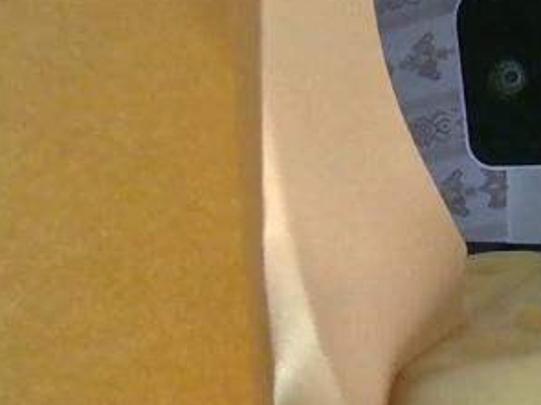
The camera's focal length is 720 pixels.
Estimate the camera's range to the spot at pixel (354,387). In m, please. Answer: around 0.084 m
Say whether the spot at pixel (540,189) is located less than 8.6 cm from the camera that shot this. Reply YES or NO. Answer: NO
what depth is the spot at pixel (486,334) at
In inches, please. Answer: around 3.9 in
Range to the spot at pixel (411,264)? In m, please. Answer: around 0.093 m
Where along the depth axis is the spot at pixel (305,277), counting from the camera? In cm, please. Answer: around 7.8 cm
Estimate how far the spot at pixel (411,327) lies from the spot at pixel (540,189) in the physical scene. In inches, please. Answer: around 3.5 in
